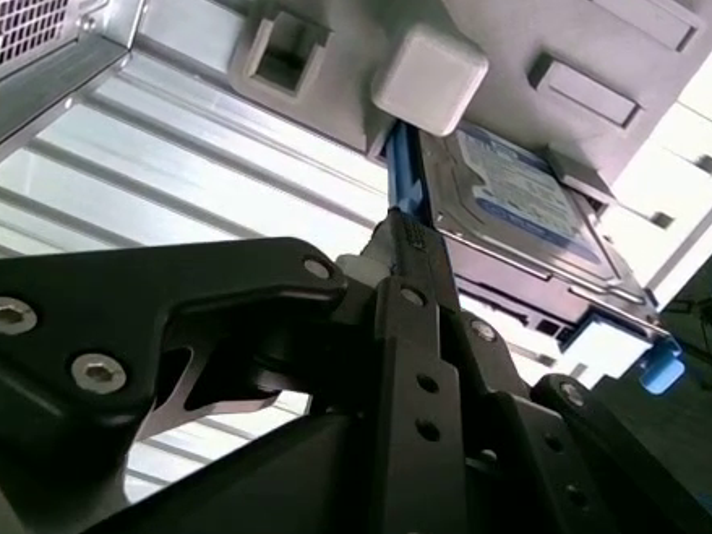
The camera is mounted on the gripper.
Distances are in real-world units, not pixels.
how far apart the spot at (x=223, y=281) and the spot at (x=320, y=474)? about 3.6 cm
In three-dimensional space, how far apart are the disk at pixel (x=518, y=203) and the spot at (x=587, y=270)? about 4.2 cm
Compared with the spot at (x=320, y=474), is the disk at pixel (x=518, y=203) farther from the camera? yes
